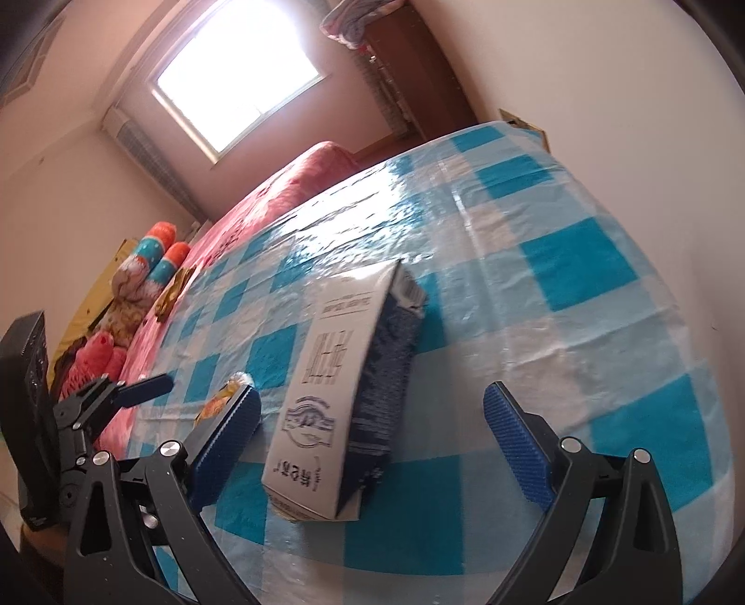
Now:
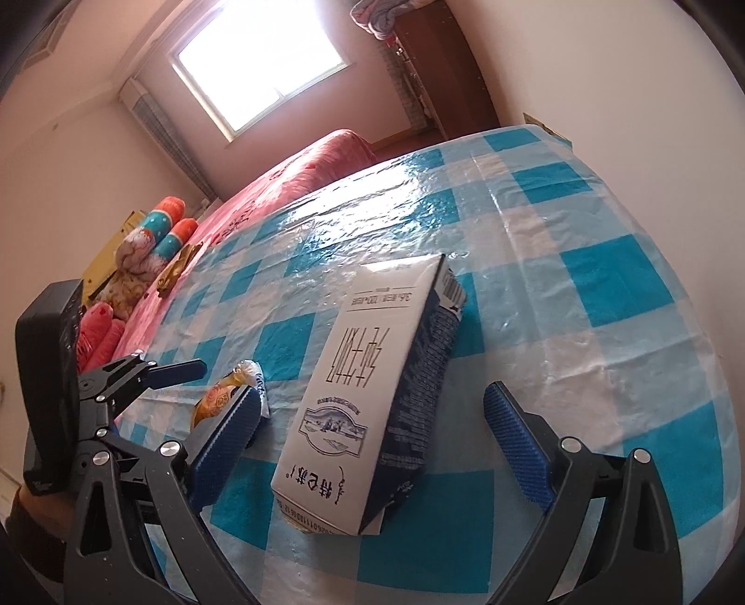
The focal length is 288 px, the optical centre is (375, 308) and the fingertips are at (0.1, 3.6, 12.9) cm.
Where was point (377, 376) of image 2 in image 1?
[343, 373]
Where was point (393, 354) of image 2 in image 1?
[355, 353]
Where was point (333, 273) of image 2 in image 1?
[312, 286]
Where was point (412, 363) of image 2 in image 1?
[374, 360]
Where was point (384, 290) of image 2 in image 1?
[349, 297]
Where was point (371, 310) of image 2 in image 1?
[338, 316]
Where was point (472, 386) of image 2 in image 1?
[437, 379]
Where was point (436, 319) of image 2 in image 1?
[397, 318]
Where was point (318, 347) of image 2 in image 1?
[300, 355]
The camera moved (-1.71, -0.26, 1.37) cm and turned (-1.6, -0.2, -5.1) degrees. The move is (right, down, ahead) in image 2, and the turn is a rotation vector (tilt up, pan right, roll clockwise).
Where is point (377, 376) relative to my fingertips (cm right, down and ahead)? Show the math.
In image 1: (343, 373)
Lens distortion: small
Corrected for the turn = (343, 373) rotated by (1.6, 0.2, 5.1) degrees = (339, 362)
Shift in x = 339 - 377 = -38 px
Pixels from centre = 339 - 375 = -36 px
Depth = (focal length * move right - pixels from centre * move ahead) / shift = (288 * (-1.71) - (-36) * 1.37) / (-38) = (-492.48 - (-49.32)) / (-38) = -443.16 / (-38) = 11.7 cm
Right of the camera = (x - centre x) * depth / focal length = (377 - 375) * 11.7 / 288 = 0.1 cm
Down from the camera = (y - centre y) * depth / focal length = (376 - 308) * 11.7 / 288 = 2.8 cm
Offset = (right, down, depth) - fingertips = (0.1, 2.8, 11.7) - (0.1, 3.6, 12.9) = (0.0, -0.8, -1.2) cm
If I closed now, would that point be between the fingertips? maybe
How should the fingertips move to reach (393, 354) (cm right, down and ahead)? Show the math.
In image 1: (355, 353)
Lens distortion: small
Corrected for the turn = (355, 353) rotated by (1.6, 0.2, 5.1) degrees = (353, 343)
Shift in x = 353 - 393 = -40 px
Pixels from centre = 353 - 375 = -22 px
Depth = (focal length * move right - pixels from centre * move ahead) / shift = (288 * (-1.71) - (-22) * 1.37) / (-40) = (-492.48 - (-30.14)) / (-40) = -462.34 / (-40) = 11.6 cm
Right of the camera = (x - centre x) * depth / focal length = (393 - 375) * 11.6 / 288 = 0.7 cm
Down from the camera = (y - centre y) * depth / focal length = (354 - 308) * 11.6 / 288 = 1.9 cm
Offset = (right, down, depth) - fingertips = (0.7, 1.9, 11.6) - (0.1, 3.6, 12.9) = (0.6, -1.7, -1.3) cm
If I closed now, would that point be between the fingertips? no
